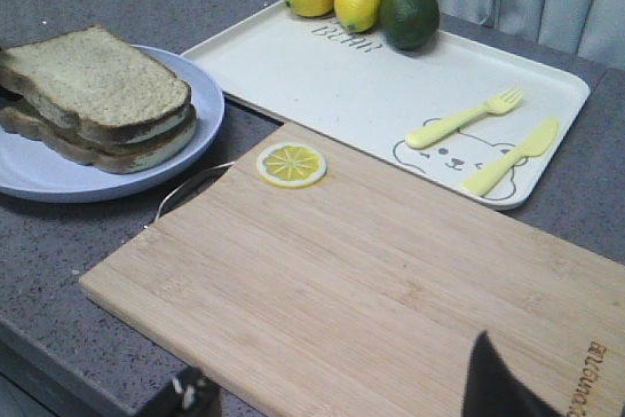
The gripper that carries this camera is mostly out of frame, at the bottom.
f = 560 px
(1) Gripper aimed at the cutting board near 364,286, within 0.05 m?
Solution: no
(2) Would you need to slide right to line up with the bread near 89,75?
Solution: no
(3) Tell me the distance between the camera and the bread near 89,75. I need it in m.
Solution: approximately 0.465 m
